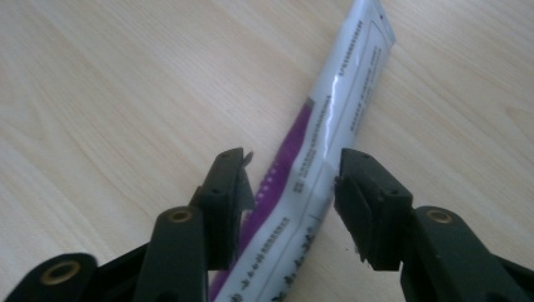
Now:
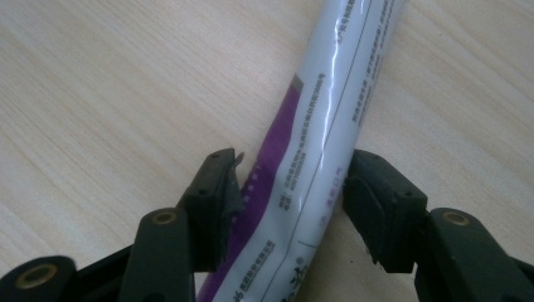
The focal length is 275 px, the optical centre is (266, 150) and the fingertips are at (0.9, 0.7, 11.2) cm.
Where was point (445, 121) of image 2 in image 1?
[419, 142]
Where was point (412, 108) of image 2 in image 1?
[394, 131]
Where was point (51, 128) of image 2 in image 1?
[104, 128]
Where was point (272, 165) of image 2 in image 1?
[288, 161]
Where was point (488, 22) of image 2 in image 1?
[448, 73]
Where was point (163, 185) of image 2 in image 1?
[193, 178]
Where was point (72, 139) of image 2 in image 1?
[121, 137]
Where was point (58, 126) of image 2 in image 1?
[111, 126]
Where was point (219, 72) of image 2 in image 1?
[246, 94]
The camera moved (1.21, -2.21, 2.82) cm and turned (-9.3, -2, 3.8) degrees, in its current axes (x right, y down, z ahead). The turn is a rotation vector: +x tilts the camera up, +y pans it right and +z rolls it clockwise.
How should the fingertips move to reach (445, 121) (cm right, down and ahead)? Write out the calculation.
In image 1: (419, 142)
Lens distortion: small
Corrected for the turn = (419, 142) rotated by (9.3, 2, -3.8) degrees = (433, 85)
Shift in y = 85 − 121 = -36 px
Pixels from centre = 85 − 150 = -65 px
Depth = (focal length × move down − pixels from centre × move ahead) ÷ shift = (275 × (-2.21) − (-65) × 2.82) ÷ (-36) = (-607.75 − (-183.3)) ÷ (-36) = -424.45 ÷ (-36) = 11.8 cm
Right of the camera = (x − centre x) × depth ÷ focal length = (445 − 266) × 11.8 ÷ 275 = 7.7 cm
Down from the camera = (y − centre y) × depth ÷ focal length = (121 − 150) × 11.8 ÷ 275 = -1.2 cm
From the fingertips = (right, down, depth) − fingertips = (7.7, -1.2, 11.8) − (0.9, 0.7, 11.2) = (6.8, -1.9, 0.6) cm
Between the fingers? no
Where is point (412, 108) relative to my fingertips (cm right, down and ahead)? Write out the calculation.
In image 1: (394, 131)
Lens distortion: small
Corrected for the turn = (394, 131) rotated by (9.3, 2, -3.8) degrees = (407, 75)
Shift in y = 75 − 108 = -33 px
Pixels from centre = 75 − 150 = -75 px
Depth = (focal length × move down − pixels from centre × move ahead) ÷ shift = (275 × (-2.21) − (-75) × 2.82) ÷ (-33) = (-607.75 − (-211.5)) ÷ (-33) = -396.25 ÷ (-33) = 12.0 cm
Right of the camera = (x − centre x) × depth ÷ focal length = (412 − 266) × 12.0 ÷ 275 = 6.4 cm
Down from the camera = (y − centre y) × depth ÷ focal length = (108 − 150) × 12.0 ÷ 275 = -1.8 cm
From the fingertips = (right, down, depth) − fingertips = (6.4, -1.8, 12.0) − (0.9, 0.7, 11.2) = (5.5, -2.5, 0.8) cm
Between the fingers? no
